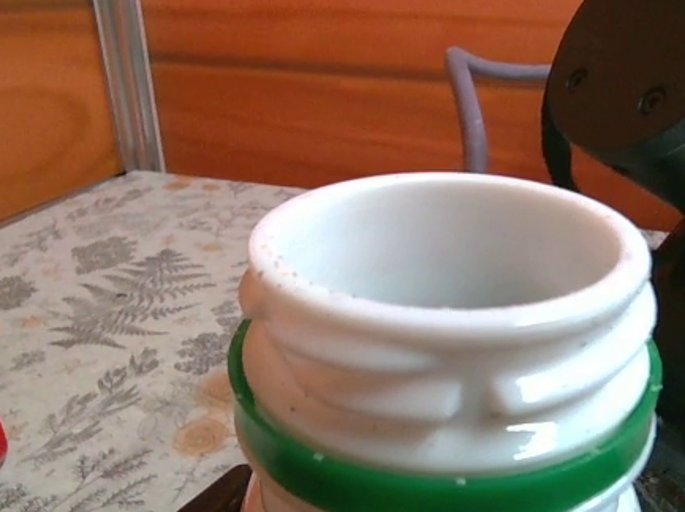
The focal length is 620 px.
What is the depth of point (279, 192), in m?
0.664
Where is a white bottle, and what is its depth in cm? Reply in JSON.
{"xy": [448, 365], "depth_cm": 5.0}
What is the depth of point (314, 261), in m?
0.063
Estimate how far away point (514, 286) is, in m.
0.074
